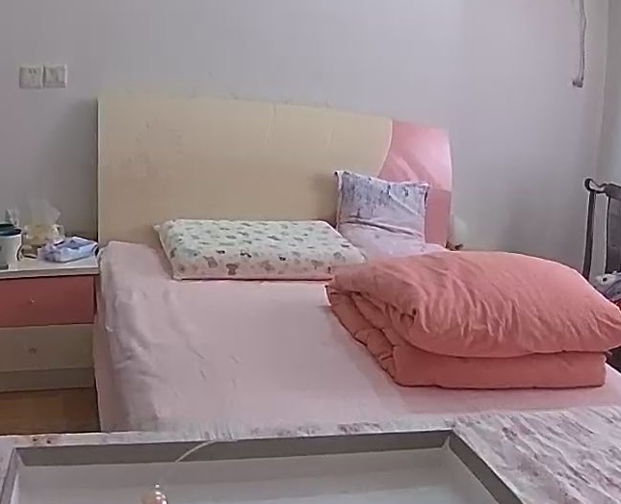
Say how much deeper the spot at column 182, row 270 sits than the spot at column 479, row 284. Give it in m.
0.42m
camera to the spot at column 245, row 383 distance pls
Give it in m.
1.22m
Work out whether the spot at column 68, row 173 or the spot at column 531, row 495 is the more distant one.
The spot at column 68, row 173
Please tell me whether the spot at column 361, row 90 or the spot at column 172, row 43 is farther from the camera.
The spot at column 361, row 90
